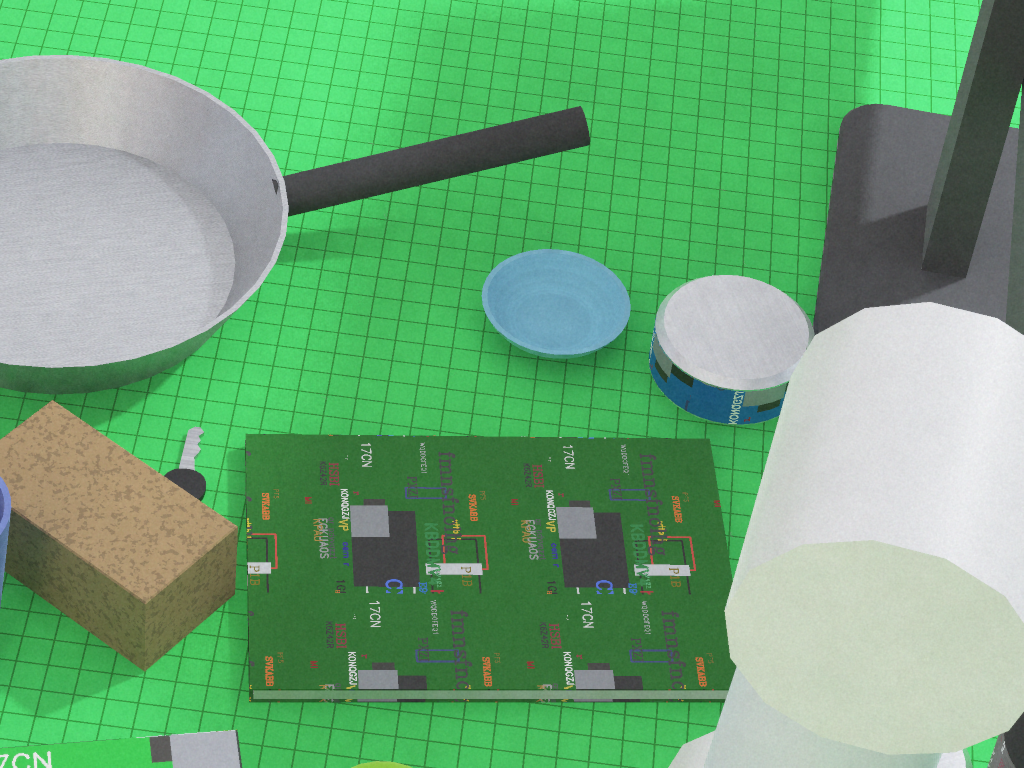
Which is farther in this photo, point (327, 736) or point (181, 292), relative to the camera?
point (181, 292)

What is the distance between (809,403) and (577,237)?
694 mm

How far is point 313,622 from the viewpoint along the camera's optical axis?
142.4 centimetres

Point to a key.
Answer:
[187, 468]

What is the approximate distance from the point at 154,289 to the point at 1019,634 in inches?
30.30

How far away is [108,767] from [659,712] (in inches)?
18.30

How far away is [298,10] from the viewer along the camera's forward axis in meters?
1.76

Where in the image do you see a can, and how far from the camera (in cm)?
[728, 348], 154.5 cm

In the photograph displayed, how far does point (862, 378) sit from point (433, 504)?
1.840 feet

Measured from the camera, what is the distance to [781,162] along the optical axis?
1.70m

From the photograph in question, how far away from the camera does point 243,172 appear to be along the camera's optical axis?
5.288 feet

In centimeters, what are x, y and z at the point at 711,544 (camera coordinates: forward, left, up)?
(148.3, -10.0, -8.0)

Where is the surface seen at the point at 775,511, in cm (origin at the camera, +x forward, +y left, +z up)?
(92.6, -8.2, -4.0)

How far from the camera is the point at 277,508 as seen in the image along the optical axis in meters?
1.47

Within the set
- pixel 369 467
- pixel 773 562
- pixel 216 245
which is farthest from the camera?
pixel 216 245

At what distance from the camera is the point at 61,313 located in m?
1.56

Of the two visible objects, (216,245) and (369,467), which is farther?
(216,245)

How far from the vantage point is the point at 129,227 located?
1609 millimetres

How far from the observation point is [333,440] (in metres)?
1.51
